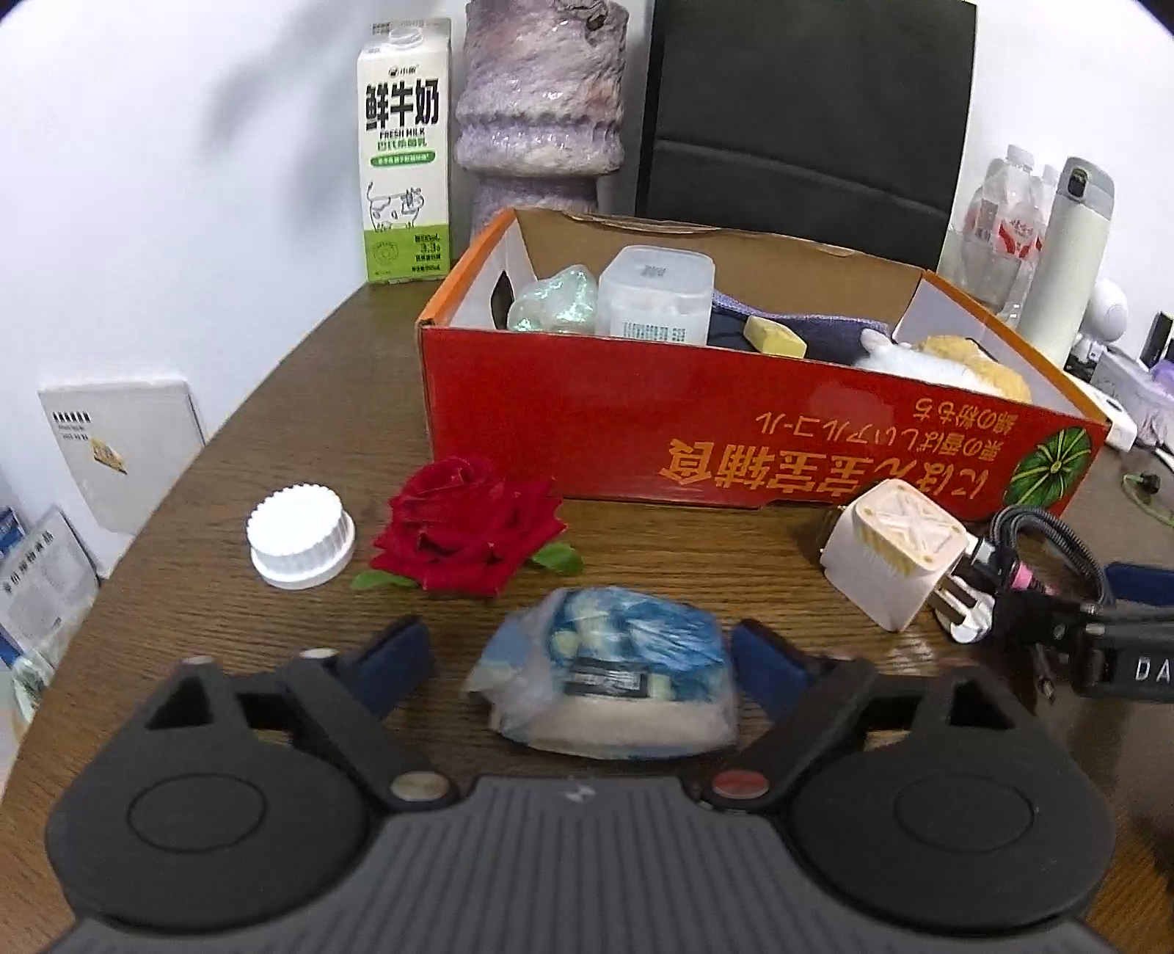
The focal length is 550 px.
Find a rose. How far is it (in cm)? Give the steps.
Location: (469, 525)
Edges: (449, 593), (492, 467)
Size in the image = √((492 − 449)² + (593 − 467)²) = 133 px
Actual size ≈ 4.2 cm
Distance = focal length × actual size ÷ size in the image = 550 × 4.2 ÷ 133 = 17.4 cm
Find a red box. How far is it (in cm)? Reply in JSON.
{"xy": [660, 434], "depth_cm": 19.3}
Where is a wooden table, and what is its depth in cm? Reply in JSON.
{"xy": [219, 456], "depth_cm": 23.2}
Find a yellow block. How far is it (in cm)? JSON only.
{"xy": [773, 337], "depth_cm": 23.0}
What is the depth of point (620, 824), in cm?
5.3
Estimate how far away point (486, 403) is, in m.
0.187
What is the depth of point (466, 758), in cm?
13.5
